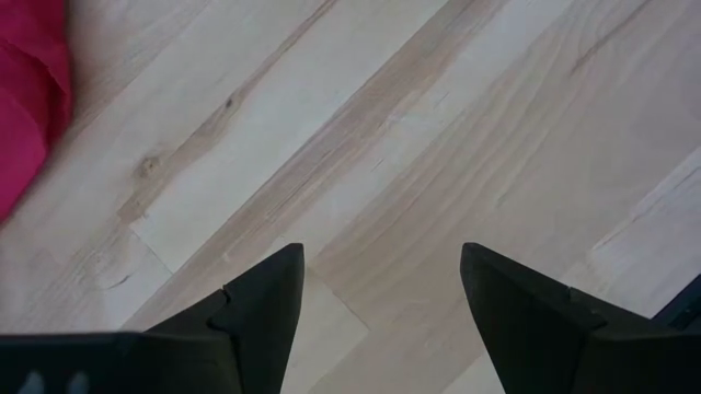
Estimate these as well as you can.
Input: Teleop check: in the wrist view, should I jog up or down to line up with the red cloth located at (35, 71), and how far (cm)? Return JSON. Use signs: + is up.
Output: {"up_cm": 5.6}
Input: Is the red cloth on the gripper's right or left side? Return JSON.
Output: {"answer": "left"}
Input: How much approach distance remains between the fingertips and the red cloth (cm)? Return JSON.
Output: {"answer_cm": 8.9}
